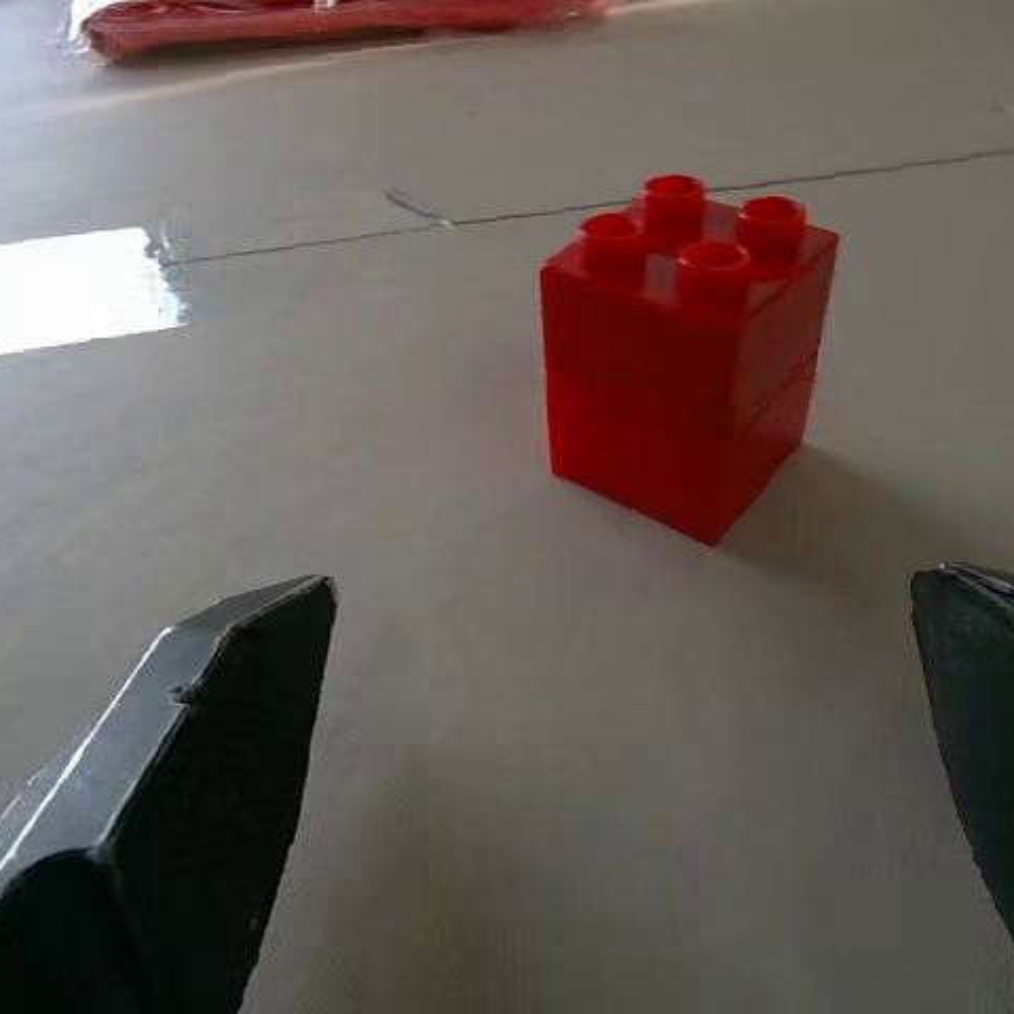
How wide should I open the fingers to get around the red cube @ x=687, y=355 (meters)? Just the number.
Answer:
0.046
How far away does the red cube @ x=687, y=355 sit from the point where this was shot (meters)? Just the number.
Answer:
0.118
